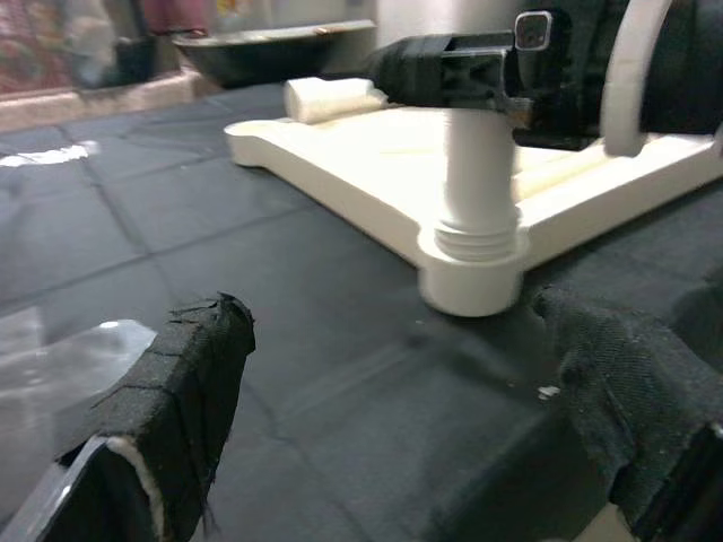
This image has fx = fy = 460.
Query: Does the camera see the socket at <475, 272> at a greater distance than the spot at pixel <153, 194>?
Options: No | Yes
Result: No
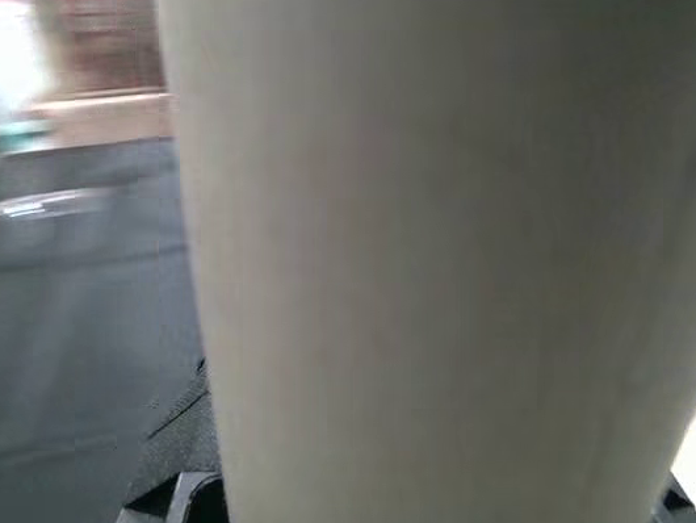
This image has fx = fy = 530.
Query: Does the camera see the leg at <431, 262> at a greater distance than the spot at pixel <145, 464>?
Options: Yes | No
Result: No
